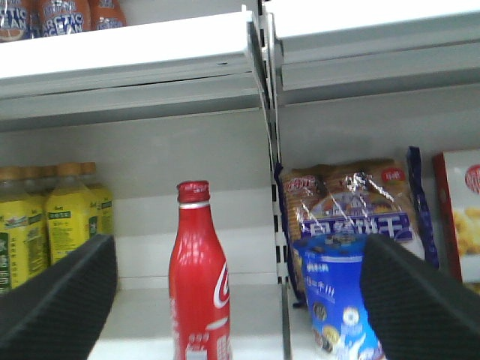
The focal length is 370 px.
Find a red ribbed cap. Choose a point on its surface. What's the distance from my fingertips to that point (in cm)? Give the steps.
Where the fingertips would meet: pixel (239, 261), depth ≈ 12.0 cm
Red ribbed cap: pixel (192, 191), depth ≈ 31.8 cm
Ahead = object depth − fingertip depth = 31.8 − 12.0 = 19.8 cm
Right of the fingertips ≈ -4.0 cm
Down from the fingertips ≈ -1.1 cm
Total distance = √(ahead² + right² + down²) = √(19.8² + (-4.0)² + (-1.1)²) = 20.2 cm
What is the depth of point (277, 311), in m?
0.50
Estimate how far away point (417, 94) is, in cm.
56.3
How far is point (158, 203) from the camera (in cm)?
62.5
